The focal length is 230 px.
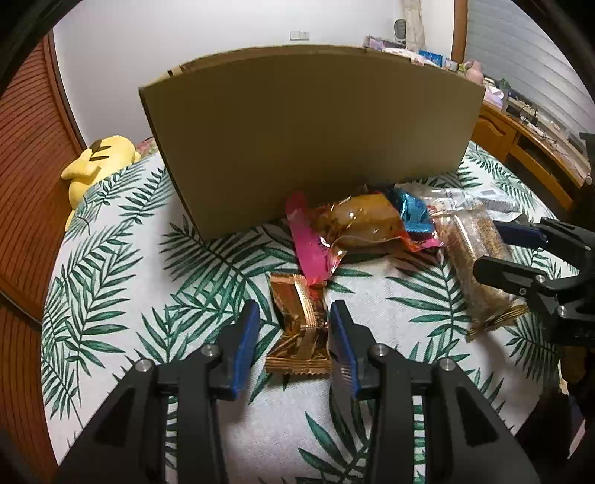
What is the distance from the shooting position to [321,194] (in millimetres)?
178

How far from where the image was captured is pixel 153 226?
0.184 meters

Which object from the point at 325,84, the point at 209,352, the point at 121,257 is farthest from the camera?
the point at 121,257

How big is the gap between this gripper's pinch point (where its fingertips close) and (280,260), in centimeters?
3.9

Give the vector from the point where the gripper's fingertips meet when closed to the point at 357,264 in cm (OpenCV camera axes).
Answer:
(4.2, -2.3, 2.3)

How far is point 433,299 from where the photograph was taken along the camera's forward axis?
0.133 meters

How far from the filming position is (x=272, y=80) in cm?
9.4

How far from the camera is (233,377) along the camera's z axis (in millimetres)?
69

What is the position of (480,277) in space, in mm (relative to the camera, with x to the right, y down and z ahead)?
(119, 19, 111)

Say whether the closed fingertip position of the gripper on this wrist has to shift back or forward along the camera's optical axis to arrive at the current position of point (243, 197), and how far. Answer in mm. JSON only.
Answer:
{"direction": "forward", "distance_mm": 20}

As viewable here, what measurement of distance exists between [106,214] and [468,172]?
46.7 centimetres

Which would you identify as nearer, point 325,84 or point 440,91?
point 325,84

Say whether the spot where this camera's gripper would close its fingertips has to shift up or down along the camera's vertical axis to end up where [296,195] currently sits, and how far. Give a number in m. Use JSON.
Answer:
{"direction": "up", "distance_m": 0.072}

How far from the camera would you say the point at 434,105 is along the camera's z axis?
0.452ft

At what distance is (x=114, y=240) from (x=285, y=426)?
0.221 metres

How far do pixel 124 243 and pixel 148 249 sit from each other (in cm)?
3.7

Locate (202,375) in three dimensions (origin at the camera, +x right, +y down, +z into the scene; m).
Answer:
(-0.032, 0.043, 0.064)

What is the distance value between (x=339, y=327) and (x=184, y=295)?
4.19 inches

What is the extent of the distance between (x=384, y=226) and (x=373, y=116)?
0.077m

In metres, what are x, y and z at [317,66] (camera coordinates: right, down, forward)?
(0.011, -0.096, 0.094)

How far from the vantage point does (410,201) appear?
15.5 cm

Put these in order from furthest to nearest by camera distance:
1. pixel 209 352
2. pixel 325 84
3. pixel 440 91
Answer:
pixel 440 91
pixel 325 84
pixel 209 352

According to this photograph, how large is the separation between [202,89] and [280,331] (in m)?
0.137

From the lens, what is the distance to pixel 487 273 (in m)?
0.105

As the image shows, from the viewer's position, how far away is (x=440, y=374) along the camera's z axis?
0.198 feet

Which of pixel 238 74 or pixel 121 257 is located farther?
pixel 121 257

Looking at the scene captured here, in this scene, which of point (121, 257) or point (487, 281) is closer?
point (487, 281)
